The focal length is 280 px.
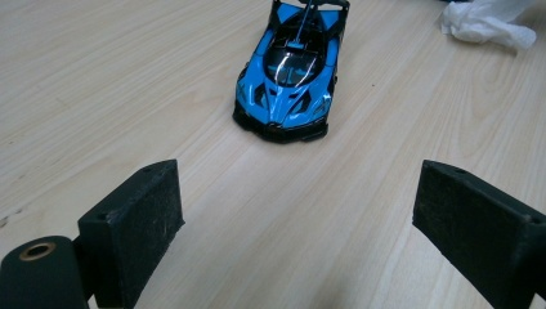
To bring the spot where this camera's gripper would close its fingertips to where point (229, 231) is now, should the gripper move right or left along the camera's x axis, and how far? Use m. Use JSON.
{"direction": "left", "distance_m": 0.033}

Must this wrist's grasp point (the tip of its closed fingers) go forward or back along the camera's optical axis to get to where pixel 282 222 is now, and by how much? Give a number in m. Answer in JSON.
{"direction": "forward", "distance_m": 0.043}

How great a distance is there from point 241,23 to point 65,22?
0.18 m

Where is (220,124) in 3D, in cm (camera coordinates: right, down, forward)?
(-3.7, -2.2, 20.1)

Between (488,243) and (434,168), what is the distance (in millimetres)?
25

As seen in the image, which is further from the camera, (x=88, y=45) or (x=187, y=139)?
(x=88, y=45)

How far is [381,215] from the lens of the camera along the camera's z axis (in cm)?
15.9

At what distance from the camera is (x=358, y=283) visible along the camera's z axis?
13.8 cm

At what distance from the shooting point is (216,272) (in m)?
0.14

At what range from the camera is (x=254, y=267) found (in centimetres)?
14.2

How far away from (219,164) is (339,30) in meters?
0.15

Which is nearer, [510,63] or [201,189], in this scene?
[201,189]

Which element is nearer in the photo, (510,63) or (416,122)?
(416,122)

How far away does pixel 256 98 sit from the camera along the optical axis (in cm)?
18.8

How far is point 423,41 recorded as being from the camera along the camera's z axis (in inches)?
10.50

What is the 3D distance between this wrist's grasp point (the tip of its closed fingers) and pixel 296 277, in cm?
6.0

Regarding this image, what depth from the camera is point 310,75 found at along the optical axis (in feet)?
0.65

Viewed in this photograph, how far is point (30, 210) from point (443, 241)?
206mm

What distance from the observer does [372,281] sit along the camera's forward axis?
138 millimetres

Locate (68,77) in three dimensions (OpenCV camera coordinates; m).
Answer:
(-0.170, -0.064, 0.230)

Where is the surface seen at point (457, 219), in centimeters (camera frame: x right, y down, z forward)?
(5.1, 1.8, 7.7)

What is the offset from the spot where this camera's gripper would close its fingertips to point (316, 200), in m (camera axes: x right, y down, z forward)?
(0.016, 0.019, 0.052)

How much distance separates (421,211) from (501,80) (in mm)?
217

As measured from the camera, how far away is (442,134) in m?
0.20

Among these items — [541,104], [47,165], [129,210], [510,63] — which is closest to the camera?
[129,210]

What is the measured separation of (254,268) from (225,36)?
0.708ft

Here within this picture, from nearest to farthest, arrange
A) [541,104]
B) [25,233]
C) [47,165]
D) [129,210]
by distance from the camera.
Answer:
1. [129,210]
2. [25,233]
3. [47,165]
4. [541,104]
